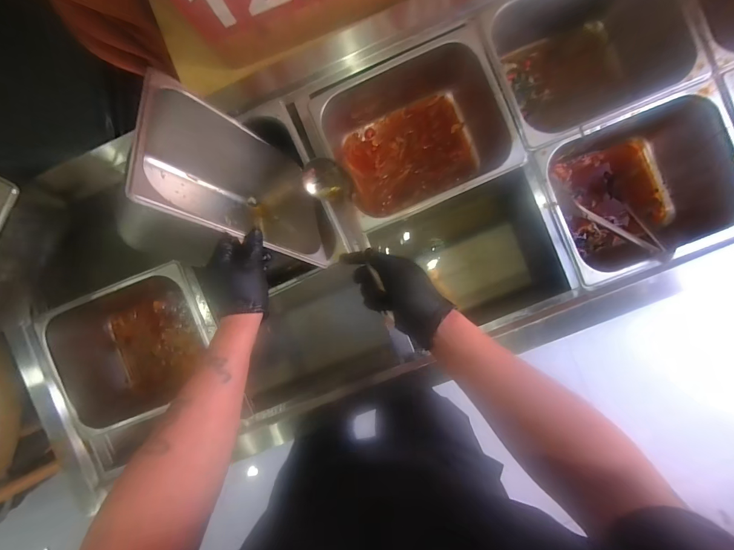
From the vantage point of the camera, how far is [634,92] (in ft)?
2.082

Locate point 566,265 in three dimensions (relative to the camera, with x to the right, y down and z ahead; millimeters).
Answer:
(343, -17, 586)

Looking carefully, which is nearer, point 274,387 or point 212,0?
point 212,0

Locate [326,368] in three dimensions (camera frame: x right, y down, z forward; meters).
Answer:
(-0.092, 0.211, 0.772)

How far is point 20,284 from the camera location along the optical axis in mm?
604

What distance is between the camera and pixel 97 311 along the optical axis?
74.7 centimetres

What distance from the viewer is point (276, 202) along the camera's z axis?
2.436ft

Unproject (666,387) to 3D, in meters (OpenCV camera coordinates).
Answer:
(1.727, 0.646, 1.961)

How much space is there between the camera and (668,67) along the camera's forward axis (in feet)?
1.865

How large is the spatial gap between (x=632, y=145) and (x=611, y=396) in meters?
2.083

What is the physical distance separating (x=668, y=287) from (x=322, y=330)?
645 millimetres

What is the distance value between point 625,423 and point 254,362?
2.491 m

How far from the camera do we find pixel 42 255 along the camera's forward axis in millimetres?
623

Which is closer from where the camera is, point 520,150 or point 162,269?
point 520,150

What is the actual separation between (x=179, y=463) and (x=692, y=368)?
2429 mm

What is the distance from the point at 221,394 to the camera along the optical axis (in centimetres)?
38.7

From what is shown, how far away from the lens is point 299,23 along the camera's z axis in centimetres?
59.1

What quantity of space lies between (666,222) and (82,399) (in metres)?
1.257

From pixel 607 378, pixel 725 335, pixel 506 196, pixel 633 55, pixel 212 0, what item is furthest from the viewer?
pixel 607 378

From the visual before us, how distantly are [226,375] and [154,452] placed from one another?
0.096m

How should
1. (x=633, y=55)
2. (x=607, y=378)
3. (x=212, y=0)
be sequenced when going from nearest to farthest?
(x=212, y=0)
(x=633, y=55)
(x=607, y=378)

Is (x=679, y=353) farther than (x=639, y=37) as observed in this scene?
Yes

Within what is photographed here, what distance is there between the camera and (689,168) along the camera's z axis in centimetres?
62.2
